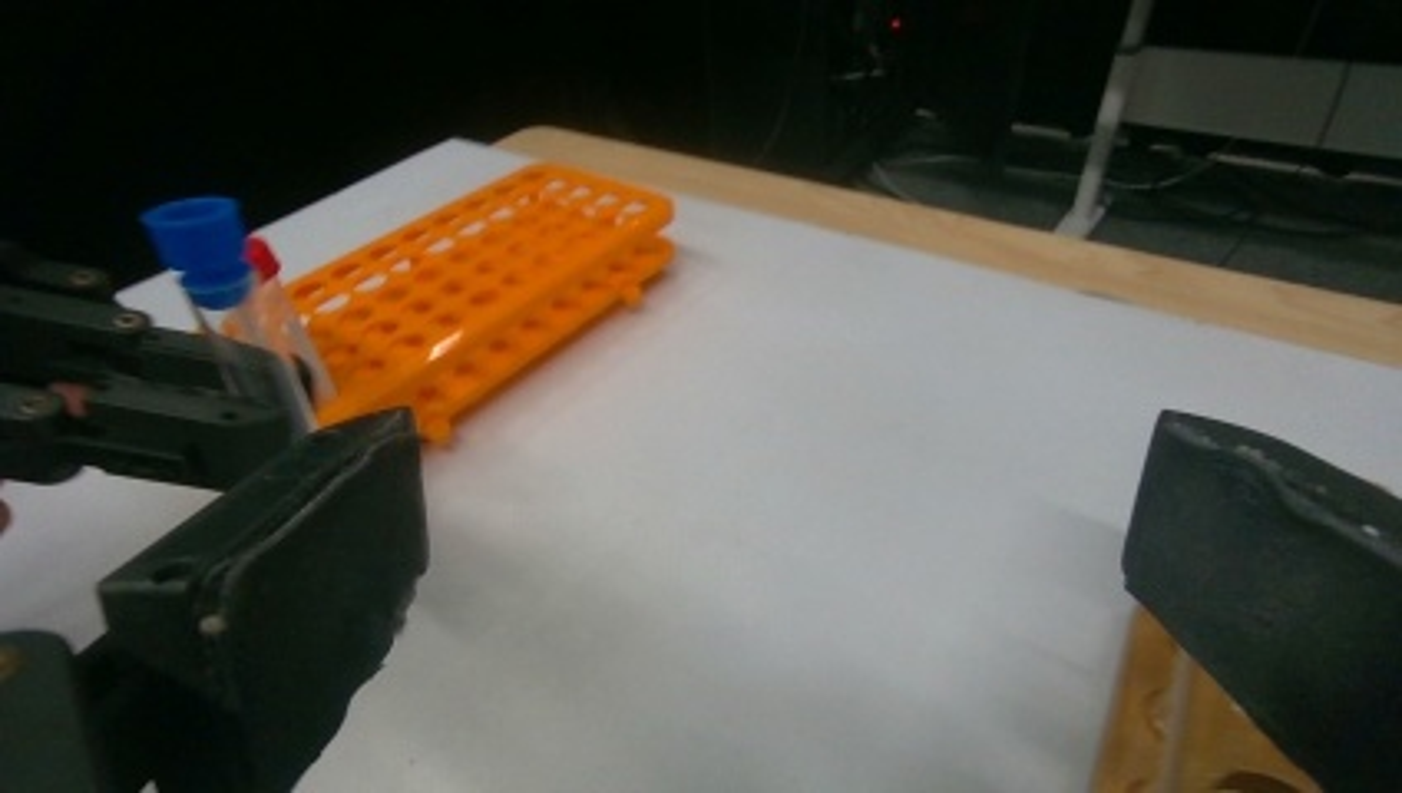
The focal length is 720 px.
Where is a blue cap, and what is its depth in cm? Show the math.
Pixel: (196, 236)
Opposite edges: (184, 198), (216, 309)
Apparent size = √((216 − 184)² + (309 − 198)²) = 116 px
Actual size ≈ 2.5 cm
Depth = focal length × actual size / apparent size = 720 × 2.5 / 116 = 15.5 cm
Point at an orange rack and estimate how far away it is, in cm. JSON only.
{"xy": [441, 305], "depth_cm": 34.9}
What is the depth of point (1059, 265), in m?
0.451
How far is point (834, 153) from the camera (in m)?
1.792
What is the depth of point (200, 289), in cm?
15.1
